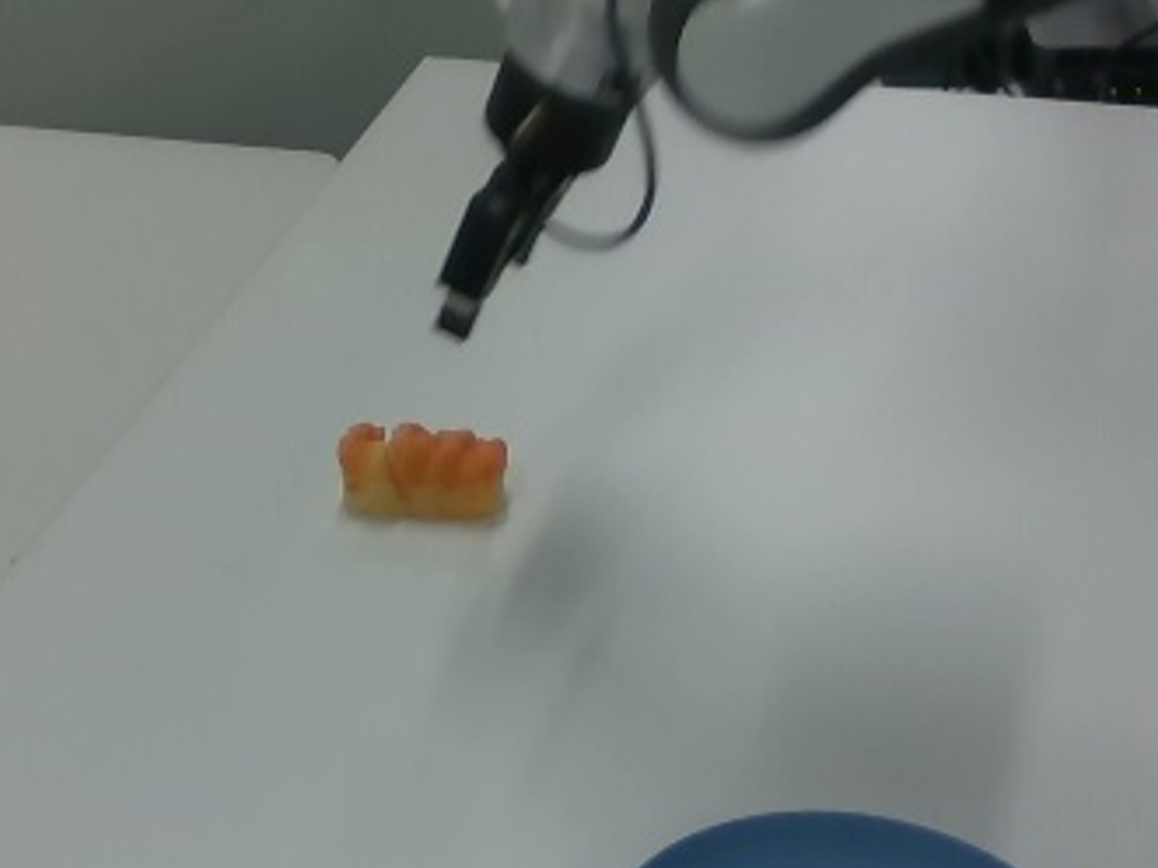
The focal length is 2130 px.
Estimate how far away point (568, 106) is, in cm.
111.7
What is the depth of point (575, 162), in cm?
114.5
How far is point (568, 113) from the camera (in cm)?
112.0
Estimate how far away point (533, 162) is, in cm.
114.5
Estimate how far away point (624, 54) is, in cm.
108.6
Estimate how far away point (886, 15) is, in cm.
93.6
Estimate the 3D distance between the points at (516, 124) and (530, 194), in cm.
4.1
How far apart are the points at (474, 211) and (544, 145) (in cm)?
5.1
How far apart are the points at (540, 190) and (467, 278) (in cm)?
6.5
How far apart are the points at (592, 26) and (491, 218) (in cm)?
11.7
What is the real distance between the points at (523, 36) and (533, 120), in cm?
4.6
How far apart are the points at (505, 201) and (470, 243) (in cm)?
2.9
